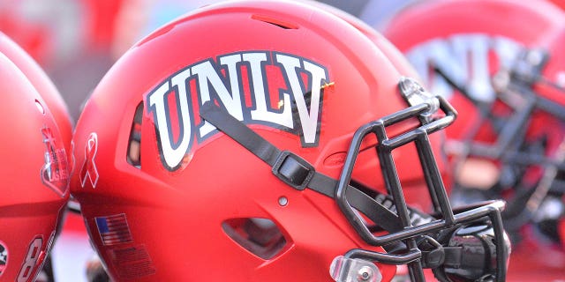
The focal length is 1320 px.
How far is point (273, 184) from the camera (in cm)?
97.3
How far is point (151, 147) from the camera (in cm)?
98.5
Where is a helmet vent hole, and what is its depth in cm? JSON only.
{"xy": [135, 138], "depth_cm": 101.2}
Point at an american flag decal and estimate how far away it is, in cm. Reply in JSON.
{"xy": [114, 229], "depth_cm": 100.9}
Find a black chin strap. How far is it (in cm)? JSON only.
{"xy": [298, 168], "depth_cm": 96.8}
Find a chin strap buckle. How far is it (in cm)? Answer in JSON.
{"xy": [293, 170], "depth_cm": 96.8}
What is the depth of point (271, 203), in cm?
97.5
